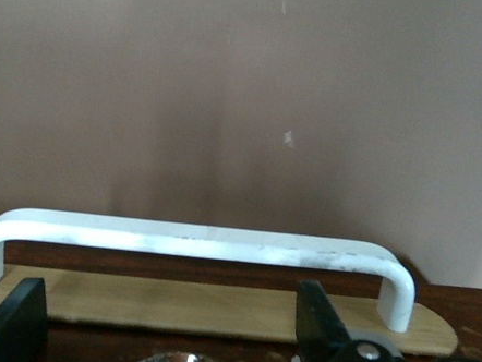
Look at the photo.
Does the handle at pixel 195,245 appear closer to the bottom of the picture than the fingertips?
No.
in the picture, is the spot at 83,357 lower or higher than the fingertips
Lower.
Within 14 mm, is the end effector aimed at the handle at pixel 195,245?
No.
